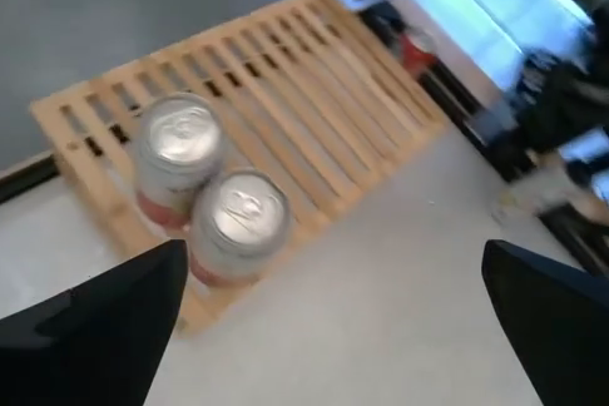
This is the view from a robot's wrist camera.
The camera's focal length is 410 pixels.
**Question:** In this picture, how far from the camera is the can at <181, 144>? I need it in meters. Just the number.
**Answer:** 0.255

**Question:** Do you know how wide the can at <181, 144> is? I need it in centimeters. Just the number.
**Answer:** 5.5

